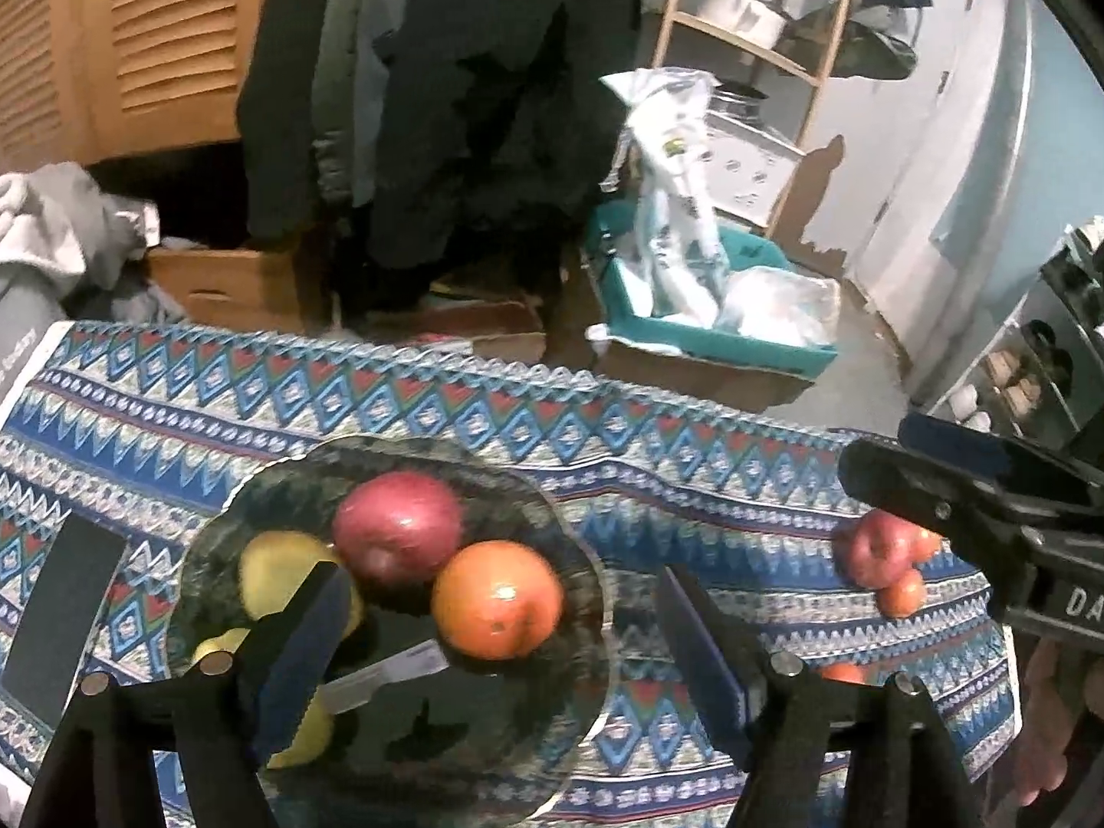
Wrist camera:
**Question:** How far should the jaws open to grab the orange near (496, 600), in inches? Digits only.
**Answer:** 2.7

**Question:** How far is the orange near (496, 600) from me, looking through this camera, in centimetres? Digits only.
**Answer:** 22.7

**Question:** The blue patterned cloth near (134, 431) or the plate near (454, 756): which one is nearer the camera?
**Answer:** plate

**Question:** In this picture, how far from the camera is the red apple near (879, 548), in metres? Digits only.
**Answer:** 0.292

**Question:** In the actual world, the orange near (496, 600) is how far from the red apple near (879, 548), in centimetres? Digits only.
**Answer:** 32.7

